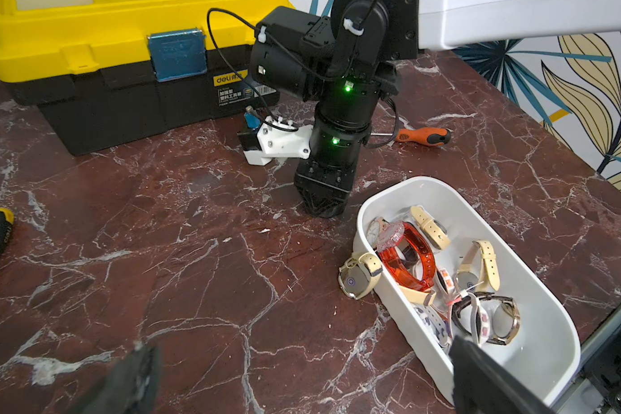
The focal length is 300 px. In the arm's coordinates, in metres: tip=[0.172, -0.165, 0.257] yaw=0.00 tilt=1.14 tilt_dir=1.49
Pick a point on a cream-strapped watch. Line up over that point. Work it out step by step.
Cream-strapped watch: at (489, 273)
Where the gripper would land: (256, 407)
Error right in the picture ≈ 0.258 m
Error up in the picture ≈ 0.122 m
Picture right, in the arm's axes = (cos(yaw), sin(yaw)) = (cos(0.00), sin(0.00)) = (1.000, 0.000)
Picture up, in the arm's axes = (-sin(yaw), cos(yaw)) = (0.000, 1.000)
Move = error right · picture right + error up · picture up = 0.258 · (1.000, 0.000) + 0.122 · (0.000, 1.000) = (0.258, 0.122) m
Goal = tip + move = (0.172, -0.165) + (0.258, 0.122) = (0.430, -0.043) m
Distance to move = √(0.258² + 0.122²) = 0.285 m
Already lined up (within 0.02 m)? 0.285 ≥ 0.02, so no
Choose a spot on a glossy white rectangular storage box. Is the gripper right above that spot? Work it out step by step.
Glossy white rectangular storage box: at (539, 357)
Where the gripper would land: (256, 407)
Error right in the picture ≈ 0.314 m
Error up in the picture ≈ 0.045 m
Picture right, in the arm's axes = (cos(yaw), sin(yaw)) = (cos(0.00), sin(0.00)) = (1.000, 0.000)
Picture up, in the arm's axes = (-sin(yaw), cos(yaw)) = (0.000, 1.000)
Move = error right · picture right + error up · picture up = 0.314 · (1.000, 0.000) + 0.045 · (0.000, 1.000) = (0.314, 0.045) m
Goal = tip + move = (0.172, -0.165) + (0.314, 0.045) = (0.486, -0.120) m
Distance to move = √(0.314² + 0.045²) = 0.317 m
Lined up (within 0.02 m)? 0.317 ≥ 0.02, so no
